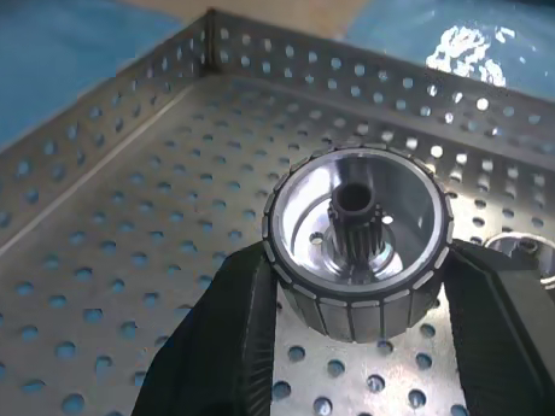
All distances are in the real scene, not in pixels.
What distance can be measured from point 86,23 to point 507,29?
388 millimetres

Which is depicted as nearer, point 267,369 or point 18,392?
point 267,369

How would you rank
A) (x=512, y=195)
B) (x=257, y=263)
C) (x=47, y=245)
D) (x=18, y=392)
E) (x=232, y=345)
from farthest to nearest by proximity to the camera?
(x=512, y=195), (x=47, y=245), (x=18, y=392), (x=257, y=263), (x=232, y=345)

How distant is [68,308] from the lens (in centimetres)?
18.7

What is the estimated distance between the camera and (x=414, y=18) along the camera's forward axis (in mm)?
455

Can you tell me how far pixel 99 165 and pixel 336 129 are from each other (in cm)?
13.6

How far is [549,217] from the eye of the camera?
0.24 metres

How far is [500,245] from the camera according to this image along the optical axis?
205mm

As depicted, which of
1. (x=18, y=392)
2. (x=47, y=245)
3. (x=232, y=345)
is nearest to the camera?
(x=232, y=345)

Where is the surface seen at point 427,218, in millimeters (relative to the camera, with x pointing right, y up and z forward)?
(31, -2, 95)

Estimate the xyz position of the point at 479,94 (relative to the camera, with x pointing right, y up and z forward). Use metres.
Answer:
(0.118, 0.066, 0.270)

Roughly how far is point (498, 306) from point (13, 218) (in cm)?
19.5

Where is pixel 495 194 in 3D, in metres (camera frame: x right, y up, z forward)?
(0.120, 0.007, 0.253)

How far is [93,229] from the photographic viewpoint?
216mm

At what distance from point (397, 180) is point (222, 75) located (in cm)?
24.2

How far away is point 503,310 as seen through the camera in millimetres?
69

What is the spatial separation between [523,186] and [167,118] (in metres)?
0.21

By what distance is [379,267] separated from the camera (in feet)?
0.32

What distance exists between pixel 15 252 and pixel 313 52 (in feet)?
0.65

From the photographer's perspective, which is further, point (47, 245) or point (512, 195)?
point (512, 195)

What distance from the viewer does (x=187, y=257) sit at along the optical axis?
21.0cm

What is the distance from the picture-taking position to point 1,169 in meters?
0.19

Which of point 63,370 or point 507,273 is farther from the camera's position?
point 63,370
